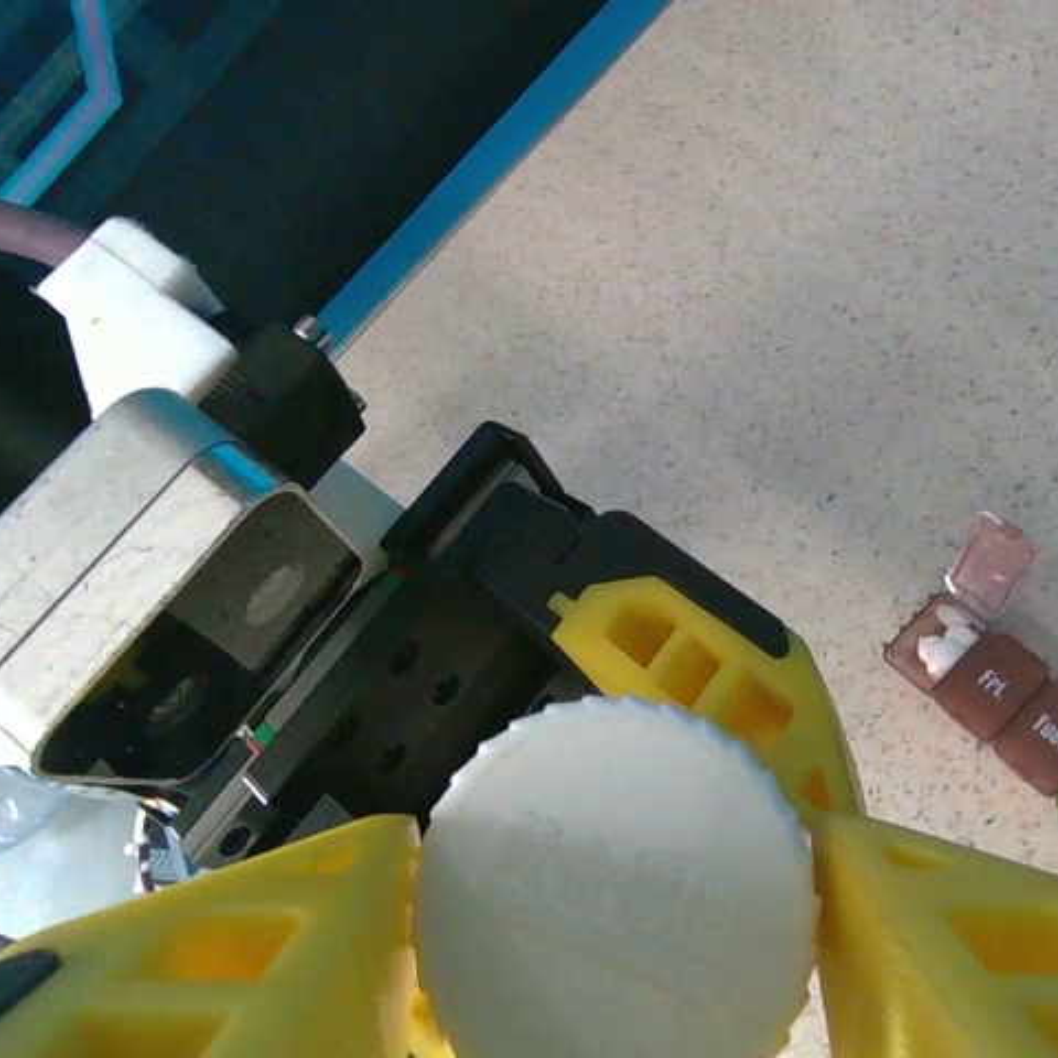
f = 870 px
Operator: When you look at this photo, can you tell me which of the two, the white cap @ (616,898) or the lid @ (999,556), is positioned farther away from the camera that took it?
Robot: lid
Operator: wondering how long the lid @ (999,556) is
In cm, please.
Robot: 4
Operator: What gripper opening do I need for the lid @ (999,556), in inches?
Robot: 1
